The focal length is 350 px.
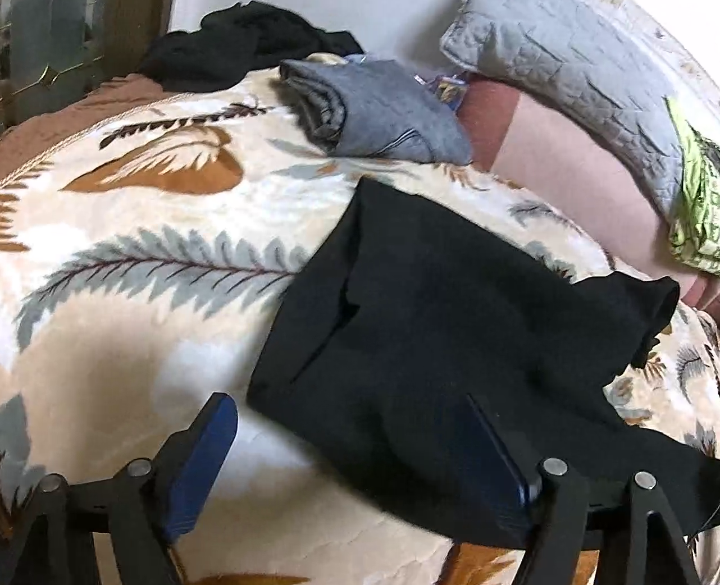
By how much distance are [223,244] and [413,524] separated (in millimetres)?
207

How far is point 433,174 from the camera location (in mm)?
416

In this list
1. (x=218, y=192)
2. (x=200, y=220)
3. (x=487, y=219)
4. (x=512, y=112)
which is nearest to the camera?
(x=200, y=220)

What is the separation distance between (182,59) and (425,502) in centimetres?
59.7

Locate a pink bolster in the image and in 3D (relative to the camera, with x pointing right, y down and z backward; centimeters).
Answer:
(561, 172), at (38.3, -22.9, -55.0)

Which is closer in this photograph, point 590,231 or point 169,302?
point 169,302

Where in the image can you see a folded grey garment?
(376, 105)

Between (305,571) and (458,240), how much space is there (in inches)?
9.53

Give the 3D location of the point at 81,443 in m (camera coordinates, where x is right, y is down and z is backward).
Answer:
(-0.131, 0.071, -0.112)

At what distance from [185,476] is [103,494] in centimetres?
2.3

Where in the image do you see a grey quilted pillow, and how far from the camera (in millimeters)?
(566, 71), 442 millimeters

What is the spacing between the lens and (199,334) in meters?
0.173

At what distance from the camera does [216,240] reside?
22.4 cm

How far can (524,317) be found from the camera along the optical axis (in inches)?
9.35

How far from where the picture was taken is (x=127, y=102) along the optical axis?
331mm

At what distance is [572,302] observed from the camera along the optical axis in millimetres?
242

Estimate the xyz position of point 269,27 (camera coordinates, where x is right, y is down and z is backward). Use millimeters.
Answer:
(-155, -474, -469)

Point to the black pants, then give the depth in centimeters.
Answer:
[437, 329], 21.3 centimeters

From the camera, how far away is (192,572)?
9.8cm

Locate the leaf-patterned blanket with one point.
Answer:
[100,273]

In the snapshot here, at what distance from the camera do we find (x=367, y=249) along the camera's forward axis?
234 millimetres

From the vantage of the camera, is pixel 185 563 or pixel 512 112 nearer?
pixel 185 563

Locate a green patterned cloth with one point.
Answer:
(718, 223)
